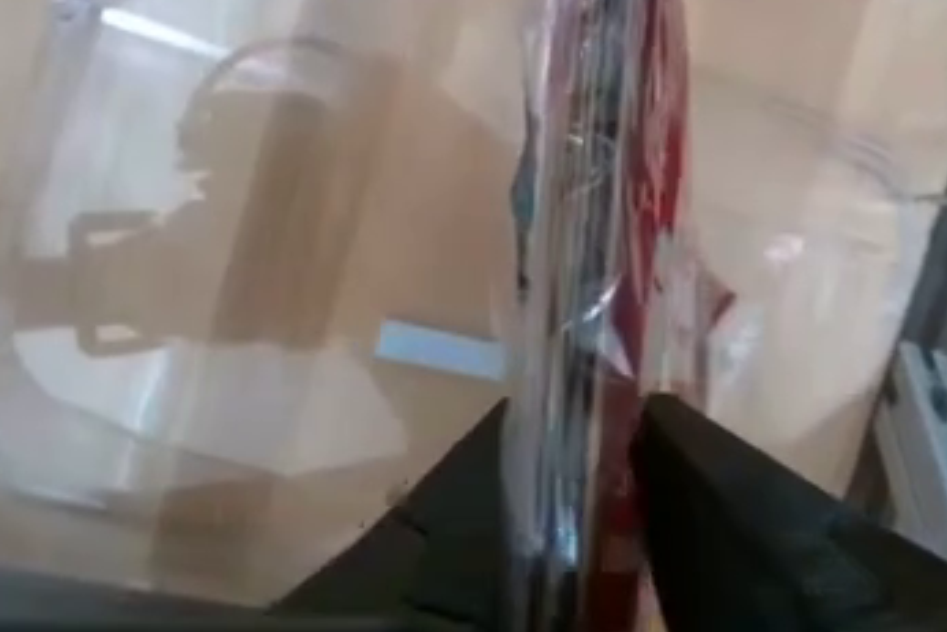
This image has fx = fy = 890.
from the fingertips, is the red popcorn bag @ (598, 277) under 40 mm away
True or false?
true
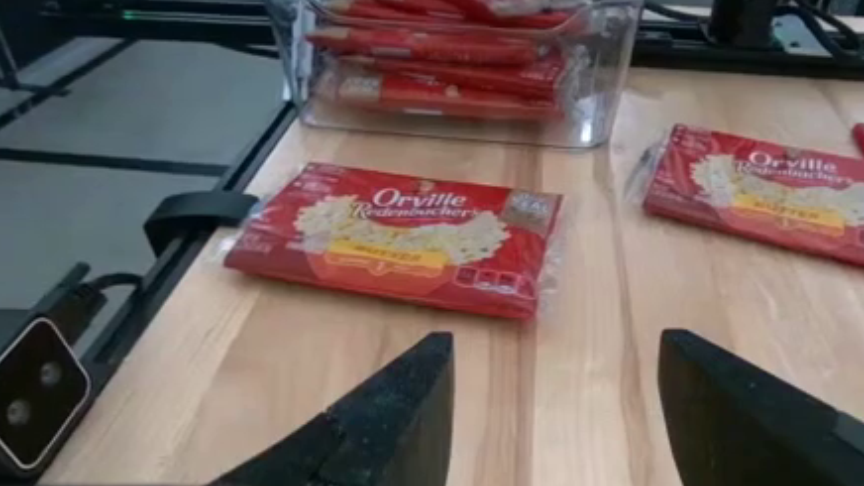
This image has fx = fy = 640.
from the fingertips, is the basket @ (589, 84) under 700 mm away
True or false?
true
